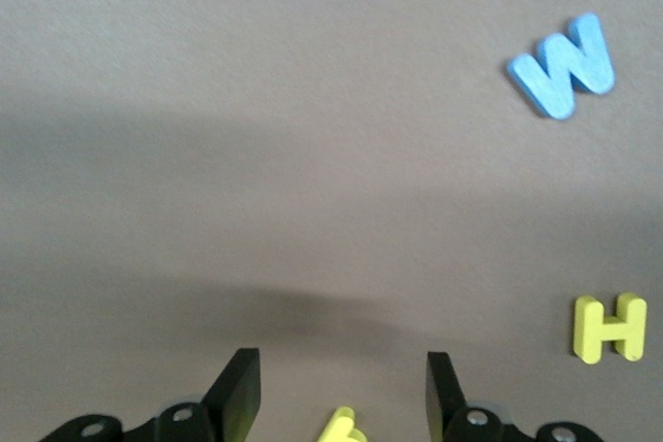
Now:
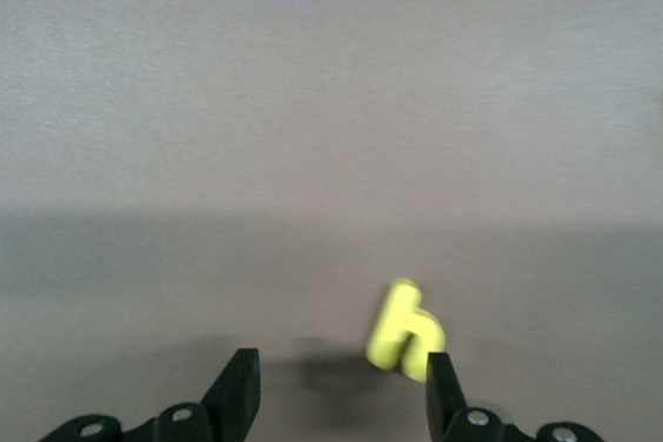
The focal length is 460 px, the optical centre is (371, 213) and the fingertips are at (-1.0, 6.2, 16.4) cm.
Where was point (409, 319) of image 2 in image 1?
[344, 441]
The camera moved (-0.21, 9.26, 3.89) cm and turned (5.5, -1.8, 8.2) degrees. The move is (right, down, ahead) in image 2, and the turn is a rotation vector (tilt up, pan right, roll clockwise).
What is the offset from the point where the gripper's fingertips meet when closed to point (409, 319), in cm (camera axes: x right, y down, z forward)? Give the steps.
Same point in image 1: (344, 441)
Lens distortion: small
Corrected for the turn = (344, 441) rotated by (-5.5, 1.8, -8.2) degrees = (395, 499)
Parallax in y = 499 - 319 = 180 px
Pixels from centre = 499 - 213 = 286 px
Depth = (focal length · move down - pixels from centre · move ahead) / parallax = (460 · 9.26 - 286 · 3.89) / 180 = (4259.6 - 1112.54) / 180 = 3147.06 / 180 = 17.5 cm
Right of the camera = (x - centre x) · depth / focal length = (409 - 371) · 17.5 / 460 = 1.4 cm
Down from the camera = (y - centre y) · depth / focal length = (319 - 213) · 17.5 / 460 = 4.0 cm
From the fingertips = (right, down, depth) - fingertips = (1.4, 4.0, 17.5) - (-1.0, 6.2, 16.4) = (2.4, -2.2, 1.1) cm
Would closing now pinch that exact spot? no
